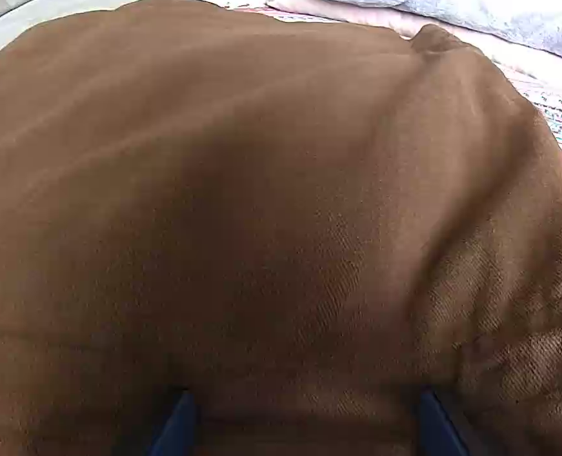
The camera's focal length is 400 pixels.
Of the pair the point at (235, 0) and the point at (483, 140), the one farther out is the point at (235, 0).
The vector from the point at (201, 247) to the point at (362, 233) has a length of 5 cm.
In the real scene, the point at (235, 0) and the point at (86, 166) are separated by 36 cm, point to point.
